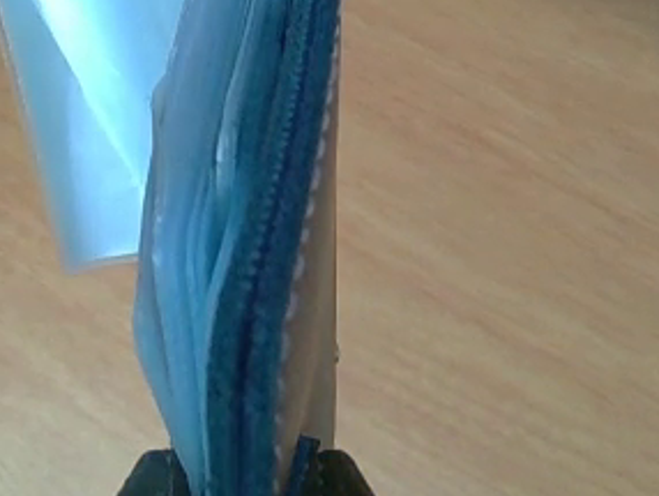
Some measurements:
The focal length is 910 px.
Depth reading at the point at x=480, y=206? A rough figure will do.
From the viewpoint of this photo, the point at x=480, y=206 is 0.36 m away.
From the point at x=512, y=88, how far is the point at x=279, y=490? A rough figure will do.
The point at x=512, y=88 and the point at x=279, y=490 sit about 0.30 m from each other.
Between the point at x=517, y=153 and the point at x=279, y=490, what's closest to the camera?
Comparing the point at x=517, y=153 with the point at x=279, y=490, the nearer to the camera is the point at x=279, y=490.
Estimate how far from the lens the point at x=457, y=337 is. A rough figure will do.
The z-distance from the camera to the point at x=457, y=337 is 0.36 m.
distance camera the point at x=286, y=268
A rough figure will do.
Seen from the camera, the point at x=286, y=268 lies at a depth of 0.08 m.
